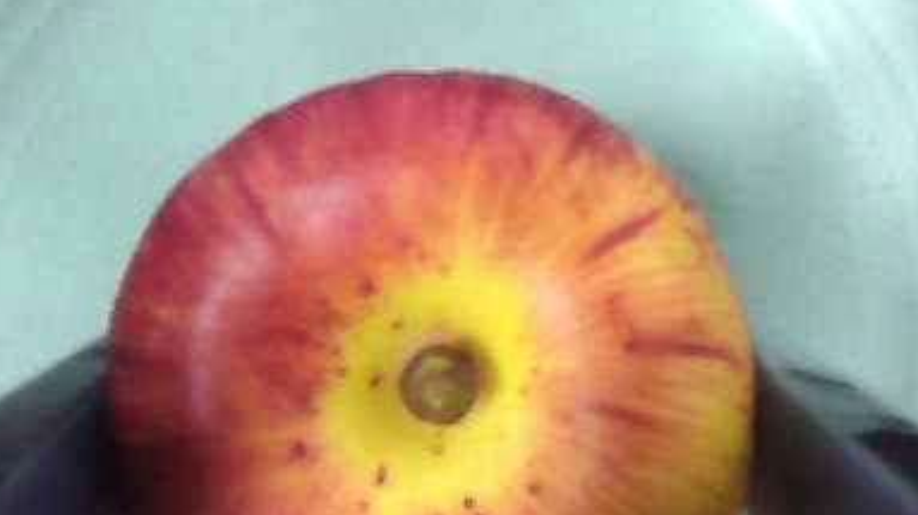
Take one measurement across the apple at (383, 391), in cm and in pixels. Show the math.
Actual size: about 6.4 cm
Edge pixels: (109, 397), (751, 383)
Size in the image = sqrt((751 - 109)^2 + (397 - 383)^2) = 642 px
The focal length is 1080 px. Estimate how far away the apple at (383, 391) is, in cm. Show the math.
Distance from the camera = focal length * actual size / size in the image = 1080 * 6.4 / 642 = 10.8 cm
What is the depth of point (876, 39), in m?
0.170
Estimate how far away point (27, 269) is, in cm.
17.6
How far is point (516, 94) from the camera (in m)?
0.111
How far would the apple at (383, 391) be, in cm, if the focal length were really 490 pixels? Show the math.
Distance from the camera = focal length * actual size / size in the image = 490 * 6.4 / 642 = 4.9 cm
